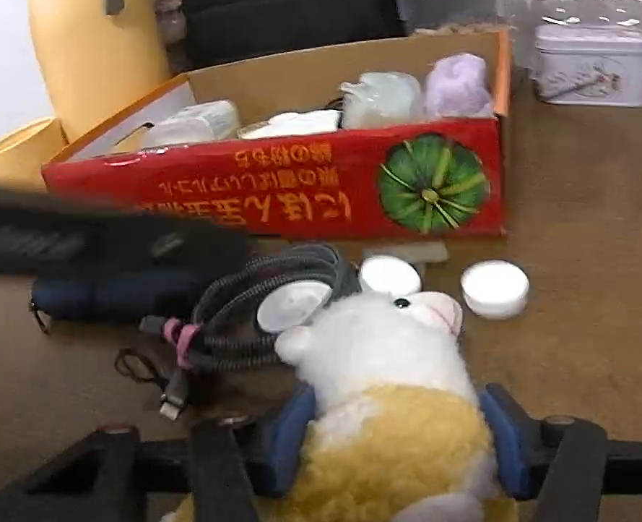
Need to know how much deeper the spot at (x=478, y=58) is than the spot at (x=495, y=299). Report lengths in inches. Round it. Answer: 6 inches
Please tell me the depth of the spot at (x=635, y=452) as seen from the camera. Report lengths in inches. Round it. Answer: 3 inches
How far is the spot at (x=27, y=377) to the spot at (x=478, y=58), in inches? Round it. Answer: 15 inches
